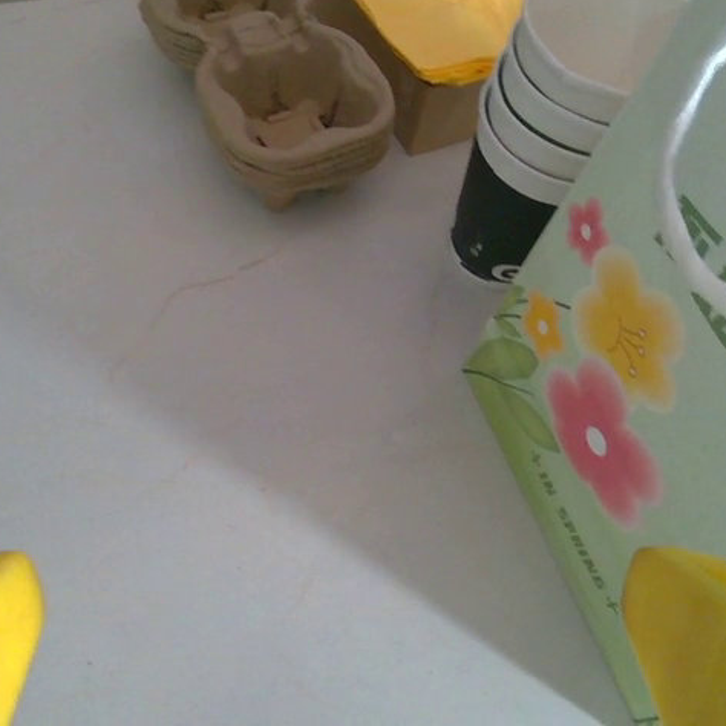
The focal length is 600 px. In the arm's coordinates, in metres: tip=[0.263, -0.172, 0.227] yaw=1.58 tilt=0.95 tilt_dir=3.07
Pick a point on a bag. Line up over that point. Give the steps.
Bag: pixel (637, 372)
Spot straight below the gripper: (283, 648)
Error right in the image ≈ 0.116 m
Error up in the image ≈ 0.079 m
Image right, in the arm's axes = (cos(yaw), sin(yaw)) = (cos(1.58), sin(1.58)) = (-0.009, 1.000)
Image up, in the arm's axes = (-sin(yaw), cos(yaw)) = (-1.000, -0.009)
Move = error right × image right + error up × image up = 0.116 × (-0.009, 1.000) + 0.079 × (-1.000, -0.009) = (-0.080, 0.115) m
Goal = tip + move = (0.263, -0.172) + (-0.080, 0.115) = (0.183, -0.057) m
Length of the move = √((-0.080)² + 0.115²) = 0.140 m
Lined up already (within 0.02 m)? 0.140 ≥ 0.02, so no
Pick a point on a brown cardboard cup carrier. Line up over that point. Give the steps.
Brown cardboard cup carrier: pixel (297, 104)
Spot straight below the gripper: (283, 648)
Error right in the image ≈ 0.001 m
Error up in the image ≈ 0.318 m
Image right, in the arm's axes = (cos(yaw), sin(yaw)) = (cos(1.58), sin(1.58)) = (-0.009, 1.000)
Image up, in the arm's axes = (-sin(yaw), cos(yaw)) = (-1.000, -0.009)
Move = error right × image right + error up × image up = 0.001 × (-0.009, 1.000) + 0.318 × (-1.000, -0.009) = (-0.318, -0.002) m
Goal = tip + move = (0.263, -0.172) + (-0.318, -0.002) = (-0.055, -0.174) m
Length of the move = √((-0.318)² + (-0.002)²) = 0.318 m
Lined up already (within 0.02 m)? 0.318 ≥ 0.02, so no
